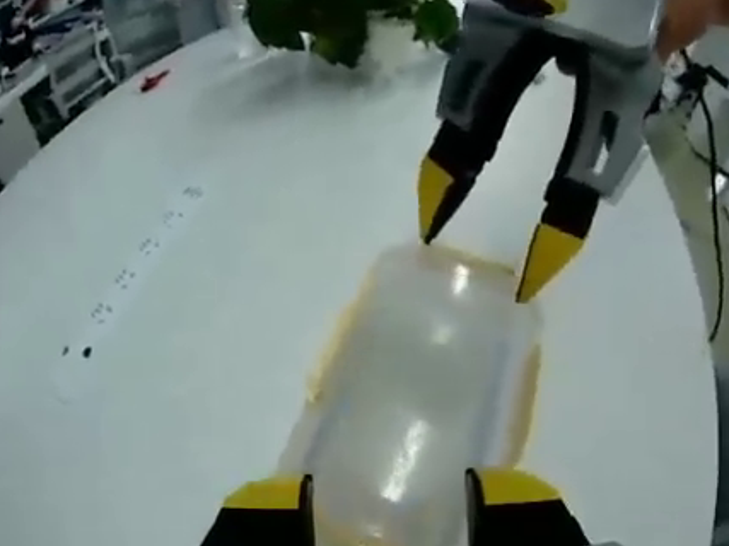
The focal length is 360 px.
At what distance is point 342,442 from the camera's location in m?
0.221

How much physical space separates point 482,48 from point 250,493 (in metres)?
0.202

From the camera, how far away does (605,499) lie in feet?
0.597

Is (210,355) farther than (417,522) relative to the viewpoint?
Yes

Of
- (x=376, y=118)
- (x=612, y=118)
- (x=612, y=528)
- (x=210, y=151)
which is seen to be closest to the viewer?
(x=612, y=118)

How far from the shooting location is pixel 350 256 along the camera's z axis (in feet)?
1.042

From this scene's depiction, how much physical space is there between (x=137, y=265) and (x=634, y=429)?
47.9 cm

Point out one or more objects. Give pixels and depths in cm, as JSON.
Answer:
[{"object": "round white table", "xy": [142, 338], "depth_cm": 26.7}]

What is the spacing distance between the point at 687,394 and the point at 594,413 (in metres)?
0.123

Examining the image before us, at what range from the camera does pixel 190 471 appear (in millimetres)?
204

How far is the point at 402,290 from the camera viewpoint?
296 mm

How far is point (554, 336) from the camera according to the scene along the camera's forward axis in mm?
268

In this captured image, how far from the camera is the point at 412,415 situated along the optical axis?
0.232 meters

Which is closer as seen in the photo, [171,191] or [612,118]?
[612,118]

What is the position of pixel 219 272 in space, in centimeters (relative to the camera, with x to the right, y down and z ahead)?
(-13.1, -0.3, 30.9)

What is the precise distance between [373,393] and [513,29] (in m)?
0.235

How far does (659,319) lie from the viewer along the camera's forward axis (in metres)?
0.275

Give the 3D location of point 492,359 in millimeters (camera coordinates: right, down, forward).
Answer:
(97, 64, 257)
